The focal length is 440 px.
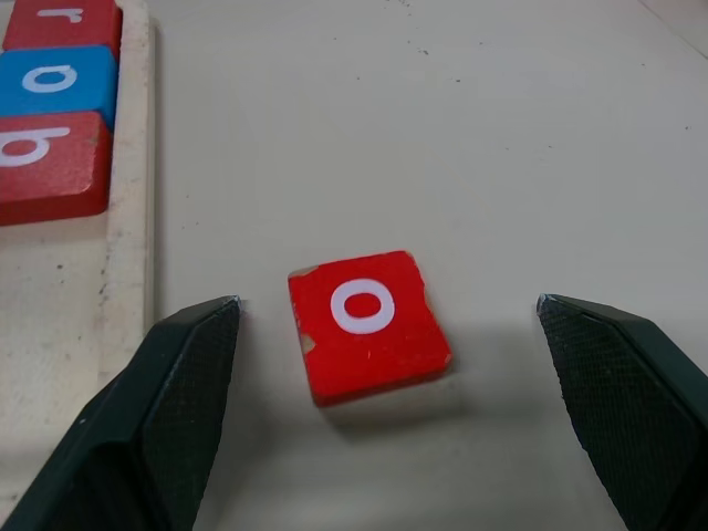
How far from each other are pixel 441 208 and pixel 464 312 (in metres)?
0.033

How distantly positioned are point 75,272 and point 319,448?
70mm

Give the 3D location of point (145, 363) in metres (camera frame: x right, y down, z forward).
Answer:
(-0.030, 0.015, 0.065)

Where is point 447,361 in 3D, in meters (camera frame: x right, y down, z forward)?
(0.021, 0.020, 0.090)

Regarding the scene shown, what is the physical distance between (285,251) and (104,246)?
4.4 centimetres

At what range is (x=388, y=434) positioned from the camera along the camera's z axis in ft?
0.292

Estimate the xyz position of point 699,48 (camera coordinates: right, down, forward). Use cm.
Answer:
(14.8, -9.1, 18.1)

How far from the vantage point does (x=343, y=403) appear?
0.091 meters

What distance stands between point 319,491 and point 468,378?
0.039 m

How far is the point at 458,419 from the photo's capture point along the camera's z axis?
91 millimetres

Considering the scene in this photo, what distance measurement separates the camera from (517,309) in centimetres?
10.6

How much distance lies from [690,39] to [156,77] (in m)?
0.218

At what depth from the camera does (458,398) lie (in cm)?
9.3

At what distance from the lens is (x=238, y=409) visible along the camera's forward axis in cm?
9.0

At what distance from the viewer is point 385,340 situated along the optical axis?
9.1 centimetres

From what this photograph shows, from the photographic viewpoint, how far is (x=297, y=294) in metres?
0.096

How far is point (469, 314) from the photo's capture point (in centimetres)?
10.4

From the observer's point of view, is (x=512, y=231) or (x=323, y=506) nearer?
(x=323, y=506)

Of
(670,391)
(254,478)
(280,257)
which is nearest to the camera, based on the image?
(670,391)

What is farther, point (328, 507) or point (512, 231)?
point (512, 231)

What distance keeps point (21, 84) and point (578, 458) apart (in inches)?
6.67

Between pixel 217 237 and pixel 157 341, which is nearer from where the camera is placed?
pixel 157 341

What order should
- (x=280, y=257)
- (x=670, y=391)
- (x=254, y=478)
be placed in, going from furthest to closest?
1. (x=280, y=257)
2. (x=254, y=478)
3. (x=670, y=391)
